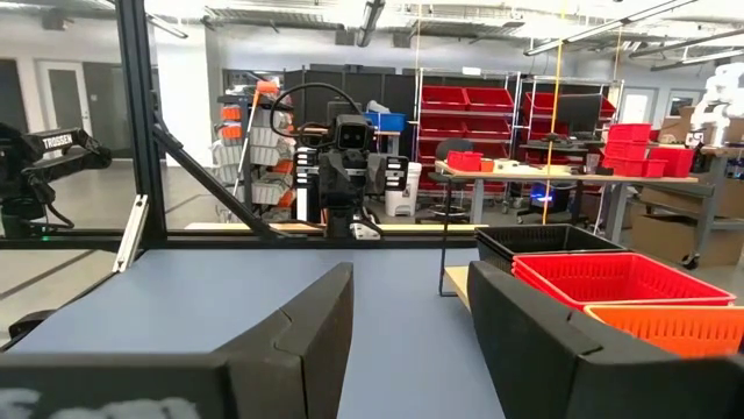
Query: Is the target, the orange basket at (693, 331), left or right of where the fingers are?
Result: Right, judging by the image.
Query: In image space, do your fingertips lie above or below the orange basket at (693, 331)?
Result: In the shot, the fingertips are above the orange basket at (693, 331).
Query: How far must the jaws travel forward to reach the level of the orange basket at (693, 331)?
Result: Estimated 15 centimetres.
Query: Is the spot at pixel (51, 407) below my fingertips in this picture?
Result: Yes.
